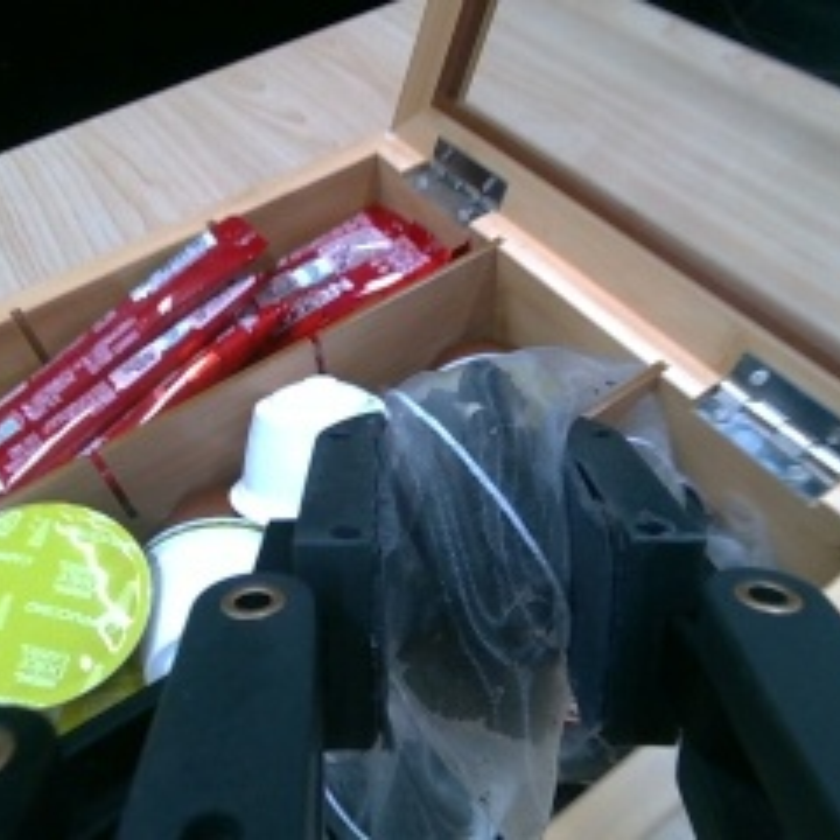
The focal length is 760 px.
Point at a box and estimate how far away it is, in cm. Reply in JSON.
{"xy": [684, 264], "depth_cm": 21.3}
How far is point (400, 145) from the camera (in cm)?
28.3
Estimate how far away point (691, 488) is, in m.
0.208
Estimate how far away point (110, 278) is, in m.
0.249
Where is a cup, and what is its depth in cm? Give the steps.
Location: (313, 404)
Edges: (236, 510), (339, 382)
Size in the image = √((339 - 236)² + (510 - 382)²) = 164 px
Physical size ≈ 4.5 cm
Depth = focal length · physical size / size in the image = 760 · 4.5 / 164 = 20.9 cm
